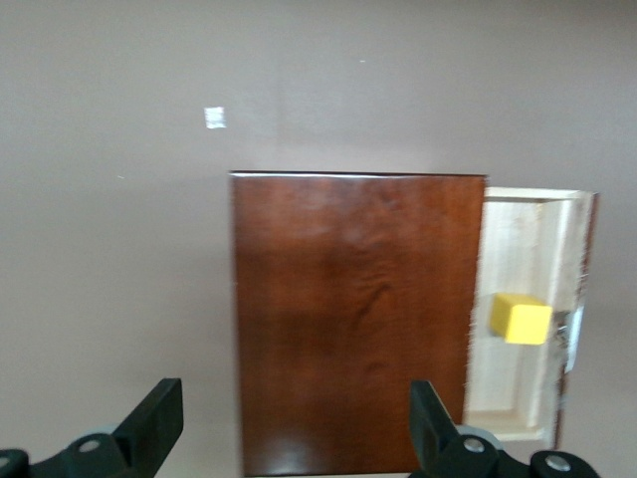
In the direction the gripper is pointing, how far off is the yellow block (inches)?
11.6in
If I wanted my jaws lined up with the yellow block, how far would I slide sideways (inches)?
9.8in right
